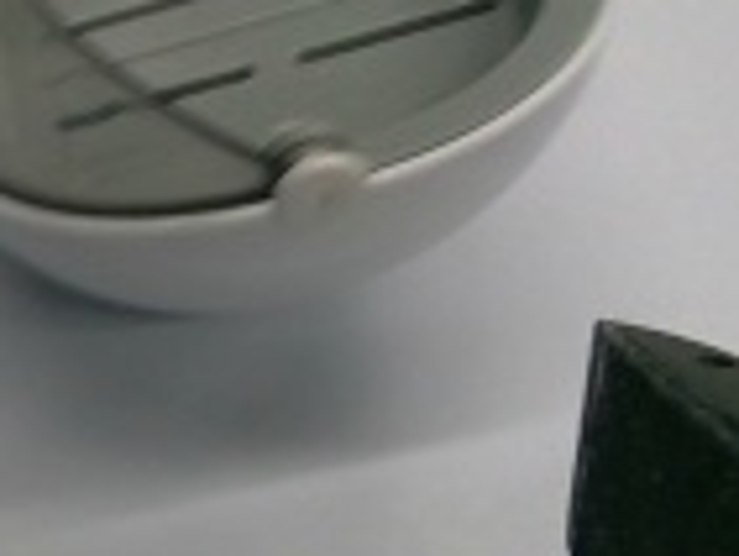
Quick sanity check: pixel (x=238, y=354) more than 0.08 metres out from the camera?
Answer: Yep
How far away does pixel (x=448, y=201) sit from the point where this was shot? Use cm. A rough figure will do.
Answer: Roughly 13 centimetres from the viewpoint.
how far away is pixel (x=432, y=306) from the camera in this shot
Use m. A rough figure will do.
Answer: Around 0.17 metres.
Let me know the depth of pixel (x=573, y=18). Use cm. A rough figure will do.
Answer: 13 centimetres, roughly.
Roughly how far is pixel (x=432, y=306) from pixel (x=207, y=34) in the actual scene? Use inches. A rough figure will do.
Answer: The distance is about 2 inches.
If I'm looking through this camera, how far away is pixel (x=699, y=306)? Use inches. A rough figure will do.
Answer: Close to 7 inches.
